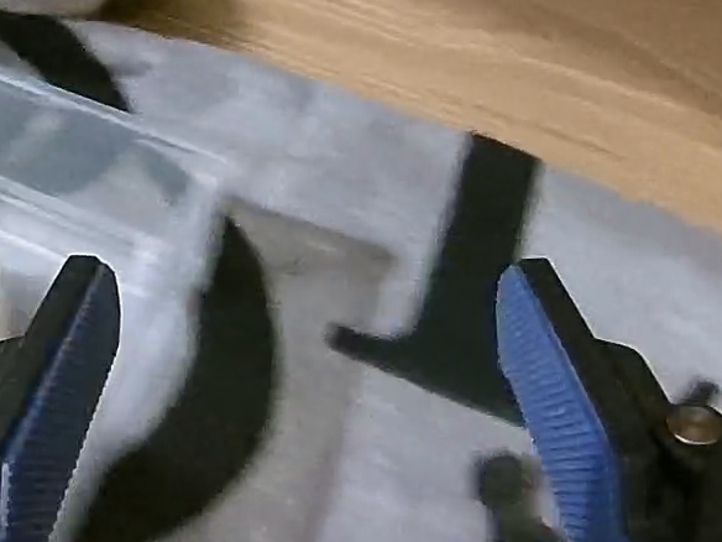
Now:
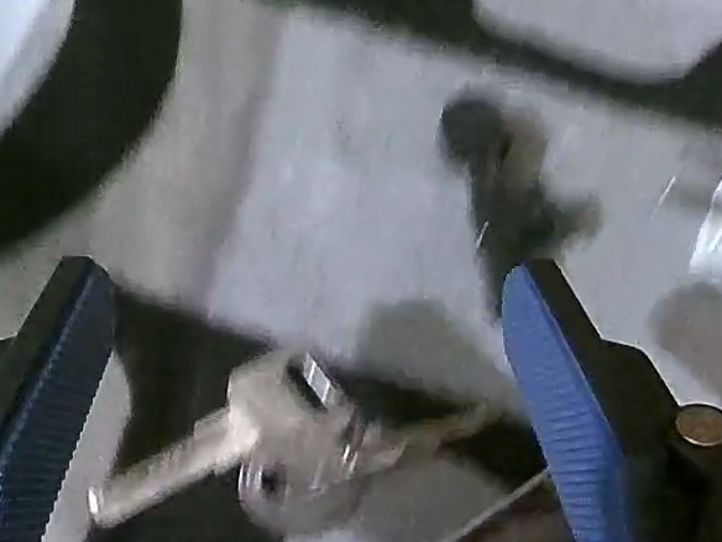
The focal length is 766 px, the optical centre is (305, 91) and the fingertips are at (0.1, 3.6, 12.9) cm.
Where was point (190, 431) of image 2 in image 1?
out of view
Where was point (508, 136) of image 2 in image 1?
[528, 484]
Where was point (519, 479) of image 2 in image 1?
out of view
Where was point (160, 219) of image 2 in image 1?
[264, 529]
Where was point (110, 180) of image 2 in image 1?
[225, 495]
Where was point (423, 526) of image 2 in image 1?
out of view
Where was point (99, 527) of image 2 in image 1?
out of view
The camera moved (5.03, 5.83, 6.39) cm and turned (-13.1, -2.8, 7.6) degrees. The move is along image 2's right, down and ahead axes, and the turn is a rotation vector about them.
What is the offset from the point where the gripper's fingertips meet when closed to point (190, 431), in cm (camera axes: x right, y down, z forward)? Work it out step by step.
Same point in image 1: out of view, so can't triangulate
Depth ~ 15.6 cm
Right of the camera ~ -2.5 cm
Down from the camera ~ 7.5 cm
Offset = (right, down, depth) - fingertips = (-2.5, 7.5, 15.6) - (0.1, 3.6, 12.9) = (-2.6, 3.9, 2.7) cm
Would closing now pinch that exact spot? no
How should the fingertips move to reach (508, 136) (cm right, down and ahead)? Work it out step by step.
Same point in image 1: (528, 484)
Lens distortion: too large to triangulate
Depth ~ 19.3 cm
Right of the camera = (x - centre x) * depth / focal length = (508 - 305) * 19.3 / 766 = 5.1 cm
Down from the camera = (y - centre y) * depth / focal length = (136 - 91) * 19.3 / 766 = 1.1 cm
Offset = (right, down, depth) - fingertips = (5.1, 1.1, 19.3) - (0.1, 3.6, 12.9) = (5.0, -2.5, 6.4) cm
Would closing now pinch that exact spot? no
